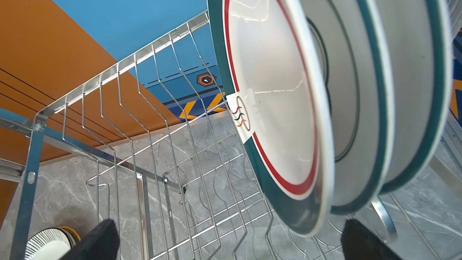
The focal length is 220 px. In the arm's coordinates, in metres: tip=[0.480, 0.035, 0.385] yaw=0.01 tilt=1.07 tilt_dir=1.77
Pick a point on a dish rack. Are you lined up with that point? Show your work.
Dish rack: at (30, 175)
Going straight down, the gripper lands at: (302, 254)
Error right in the image ≈ -0.226 m
Error up in the image ≈ 0.054 m
Image right, in the arm's axes = (cos(yaw), sin(yaw)) = (cos(0.01), sin(0.01)) = (1.000, 0.010)
Image up, in the arm's axes = (-sin(yaw), cos(yaw)) = (-0.010, 1.000)
Move = error right * image right + error up * image up = -0.226 * (1.000, 0.010) + 0.054 * (-0.010, 1.000) = (-0.227, 0.052) m
New position = tip + move = (0.480, 0.035) + (-0.227, 0.052) = (0.253, 0.087) m
Length of the move = sqrt((-0.227)^2 + 0.052^2) = 0.233 m
Lined up (within 0.02 m)? 0.233 >= 0.02, so no
